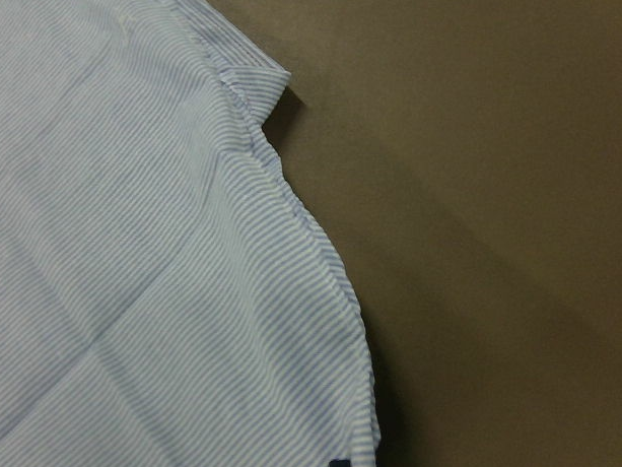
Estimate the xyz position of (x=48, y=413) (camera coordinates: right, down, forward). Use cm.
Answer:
(-11.8, 8.1, 21.2)

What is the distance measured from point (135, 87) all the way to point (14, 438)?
0.176m

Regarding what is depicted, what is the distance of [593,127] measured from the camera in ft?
0.665

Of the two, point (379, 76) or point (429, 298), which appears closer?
point (429, 298)

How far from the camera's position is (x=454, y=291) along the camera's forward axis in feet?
0.657

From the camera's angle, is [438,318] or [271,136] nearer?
[438,318]

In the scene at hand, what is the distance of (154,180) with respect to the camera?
23.0cm

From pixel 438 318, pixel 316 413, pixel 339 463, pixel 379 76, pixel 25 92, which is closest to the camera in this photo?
pixel 339 463

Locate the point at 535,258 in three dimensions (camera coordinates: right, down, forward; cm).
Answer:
(9.5, 1.1, 19.7)

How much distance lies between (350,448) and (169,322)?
96 mm

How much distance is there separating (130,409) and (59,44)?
198 millimetres

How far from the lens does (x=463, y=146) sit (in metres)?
0.211

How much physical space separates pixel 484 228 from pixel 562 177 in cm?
4.0

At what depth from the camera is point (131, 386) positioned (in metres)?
0.206

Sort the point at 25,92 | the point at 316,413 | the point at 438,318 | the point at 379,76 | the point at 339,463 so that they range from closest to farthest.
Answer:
1. the point at 339,463
2. the point at 316,413
3. the point at 438,318
4. the point at 379,76
5. the point at 25,92

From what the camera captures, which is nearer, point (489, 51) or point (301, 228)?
point (301, 228)

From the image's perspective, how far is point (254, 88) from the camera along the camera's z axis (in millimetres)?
229

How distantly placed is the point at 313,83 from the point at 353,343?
0.420 feet

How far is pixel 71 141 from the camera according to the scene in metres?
0.245

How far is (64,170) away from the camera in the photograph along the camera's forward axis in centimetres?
24.2

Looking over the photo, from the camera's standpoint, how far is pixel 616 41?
8.17 inches

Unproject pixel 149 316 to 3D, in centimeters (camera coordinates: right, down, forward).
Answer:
(-7.3, 3.7, 21.3)

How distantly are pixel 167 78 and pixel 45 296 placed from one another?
0.123 meters
